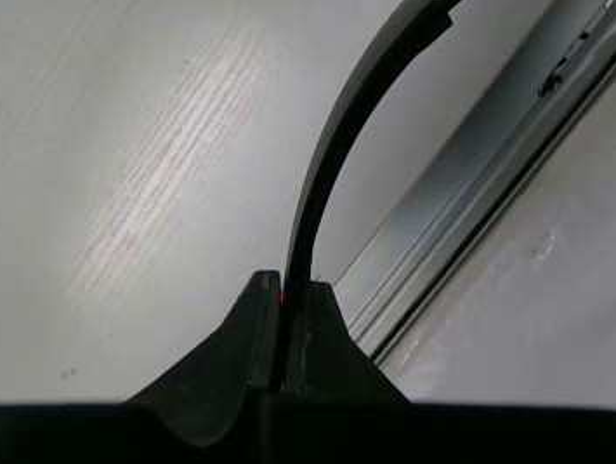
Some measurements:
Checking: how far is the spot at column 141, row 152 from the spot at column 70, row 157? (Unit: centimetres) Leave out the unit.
3.5
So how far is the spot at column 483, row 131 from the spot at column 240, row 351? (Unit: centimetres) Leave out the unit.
24.6
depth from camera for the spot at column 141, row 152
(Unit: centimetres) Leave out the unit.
32.5
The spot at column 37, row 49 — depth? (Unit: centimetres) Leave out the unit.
31.4
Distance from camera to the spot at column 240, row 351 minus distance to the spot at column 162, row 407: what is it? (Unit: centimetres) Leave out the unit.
2.1
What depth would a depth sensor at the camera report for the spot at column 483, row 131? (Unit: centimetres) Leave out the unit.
31.8
